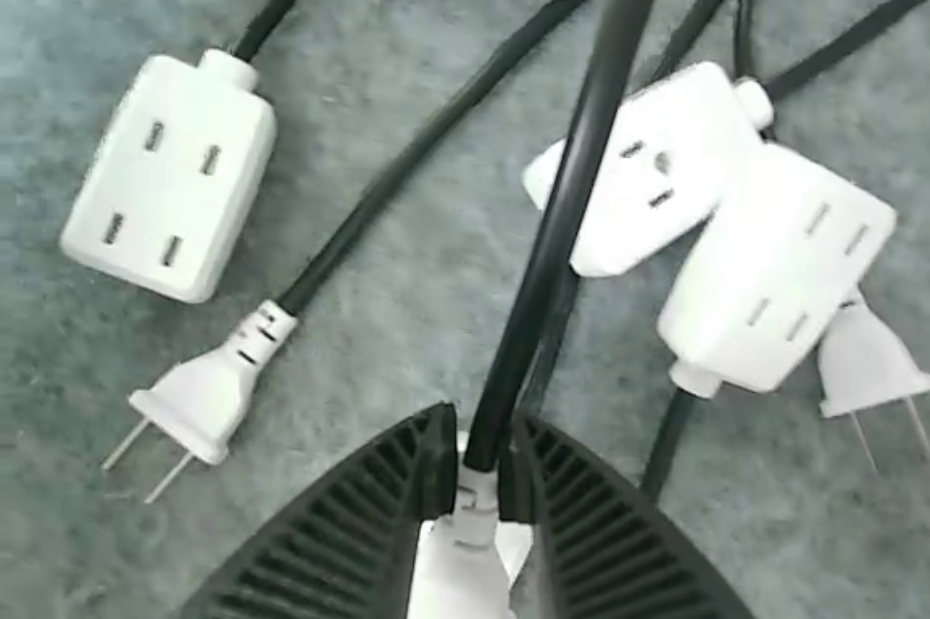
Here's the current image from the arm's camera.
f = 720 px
Reading the picture like a line of English text, which of the four-slot outlet socket or the white plug near (460,605) would you reach last? Return JSON.
Answer:
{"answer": "the white plug"}
If you faced the camera, which of your ears, left or right, would be farther from the loose plug near (202,400)? Return JSON.
Answer:
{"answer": "left"}
If an object sitting exactly at the photo's centre swapped places with the four-slot outlet socket, which way would the four-slot outlet socket move, right or left? Return JSON.
Answer:
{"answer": "right"}
Would shifting the white plug near (460,605) a little to the right in the picture bring it closer to the loose plug near (202,400) there? Return JSON.
Answer:
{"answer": "no"}
If objects were handed over in order from the top of the image to the bottom, which of the white plug near (460,605) or the four-slot outlet socket would be handed over first? Return JSON.
Answer:
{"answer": "the four-slot outlet socket"}
